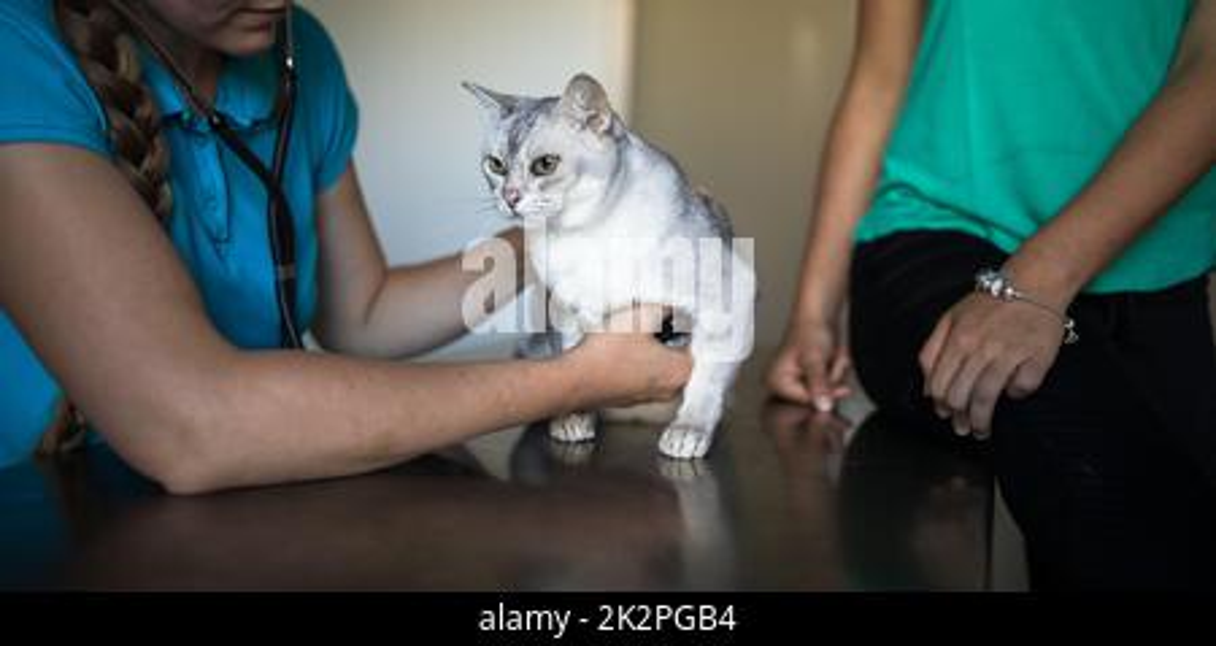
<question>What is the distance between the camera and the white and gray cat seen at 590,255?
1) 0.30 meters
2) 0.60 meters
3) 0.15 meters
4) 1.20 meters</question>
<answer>4</answer>
